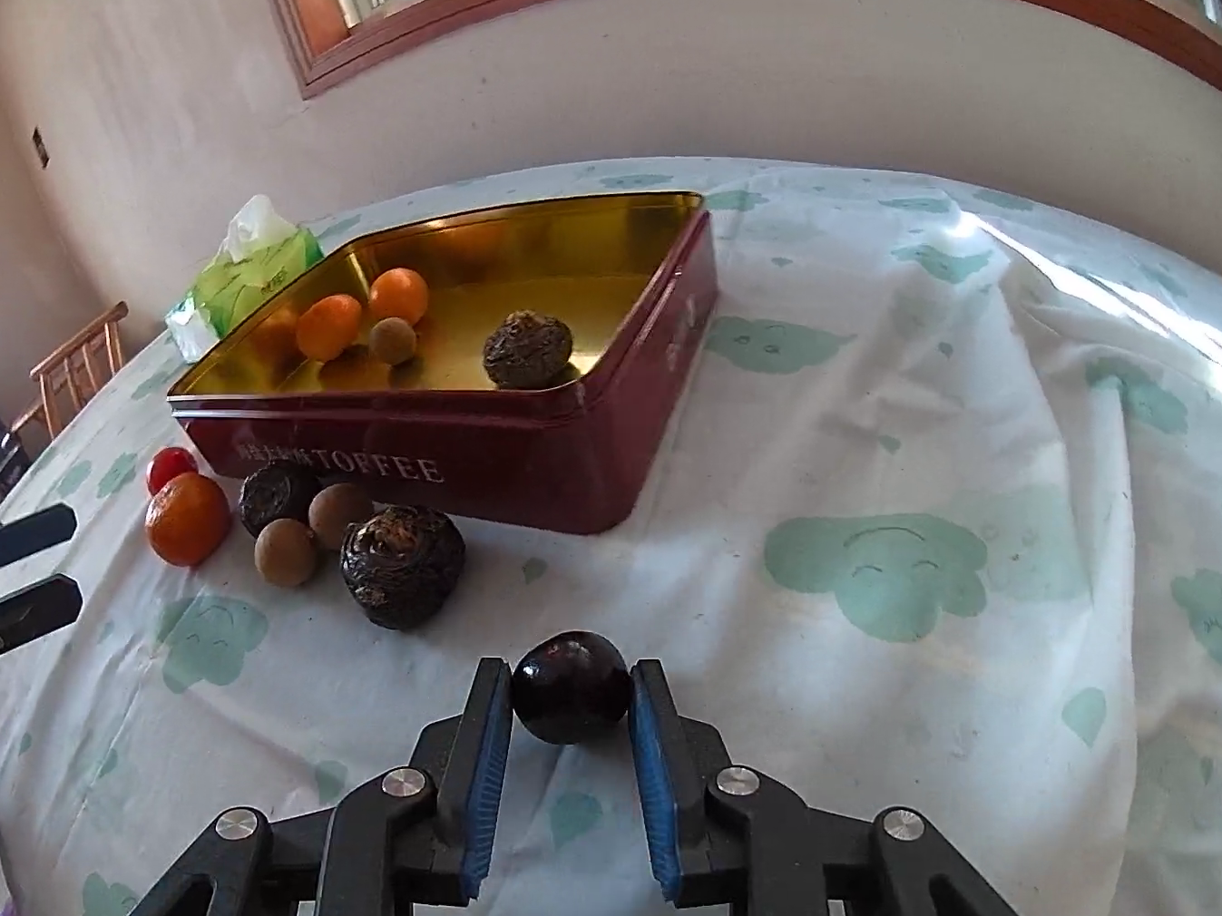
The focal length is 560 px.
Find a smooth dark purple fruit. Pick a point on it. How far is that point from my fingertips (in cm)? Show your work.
Where the fingertips would meet: pixel (575, 687), depth ≈ 12.9 cm
Smooth dark purple fruit: pixel (571, 686), depth ≈ 11.1 cm
Forward = object depth - fingertip depth = 11.1 - 12.9 = -1.8 cm
Right of the fingertips ≈ -0.1 cm
Down from the fingertips ≈ -0.5 cm
Total distance = √(forward² + right² + down²) = √((-1.8)² + (-0.1)² + (-0.5)²) = 1.9 cm
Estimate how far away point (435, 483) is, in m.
0.176
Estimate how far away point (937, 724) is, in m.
0.103
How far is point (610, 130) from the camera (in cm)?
56.3
